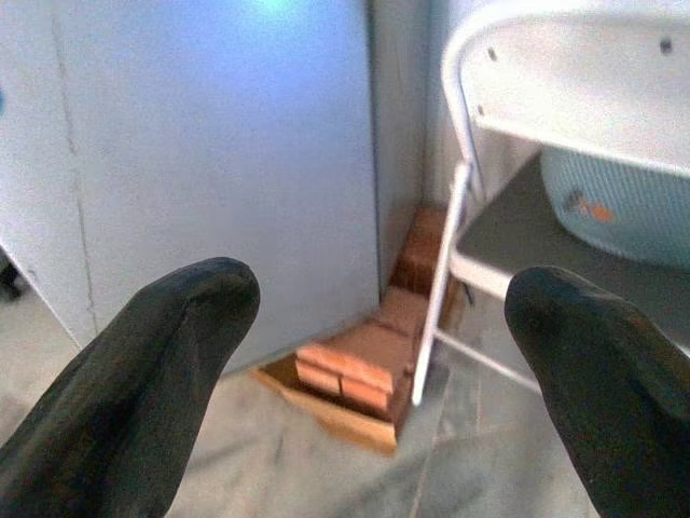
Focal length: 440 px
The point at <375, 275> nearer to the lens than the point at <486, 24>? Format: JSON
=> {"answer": false}
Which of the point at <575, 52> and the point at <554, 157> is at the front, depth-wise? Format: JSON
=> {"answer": "point at <575, 52>"}
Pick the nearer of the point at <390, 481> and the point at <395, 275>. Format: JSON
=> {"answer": "point at <390, 481>"}
